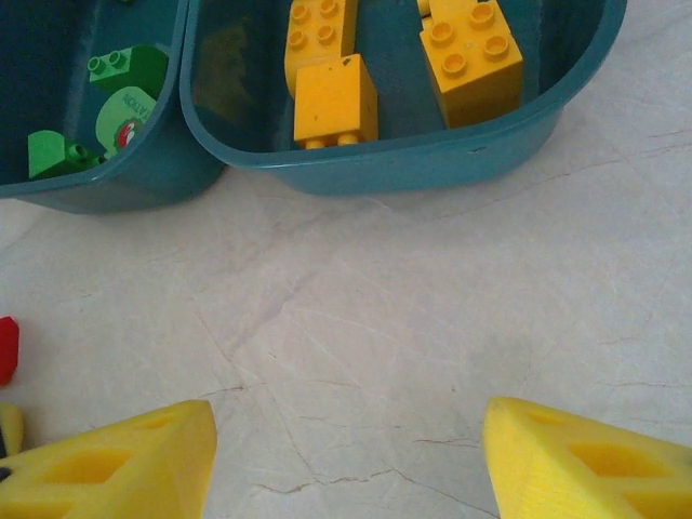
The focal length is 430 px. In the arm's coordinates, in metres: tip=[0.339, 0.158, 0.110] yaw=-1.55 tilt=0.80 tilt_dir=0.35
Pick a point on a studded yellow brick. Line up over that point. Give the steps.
Studded yellow brick: pixel (471, 49)
Where the gripper would land: (420, 402)
Error right in the picture: about 0.037 m
Error up in the picture: about 0.132 m
Picture right, in the arm's axes = (cos(yaw), sin(yaw)) = (cos(-1.55), sin(-1.55)) = (0.021, -1.000)
Picture up, in the arm's axes = (-sin(yaw), cos(yaw)) = (1.000, 0.021)
Move = error right * picture right + error up * picture up = 0.037 * (0.021, -1.000) + 0.132 * (1.000, 0.021) = (0.133, -0.034) m
Goal = tip + move = (0.339, 0.158) + (0.133, -0.034) = (0.472, 0.124) m
Length of the move = sqrt(0.133^2 + (-0.034)^2) = 0.137 m
Lined up before the move (within 0.02 m)? 0.137 >= 0.02, so no
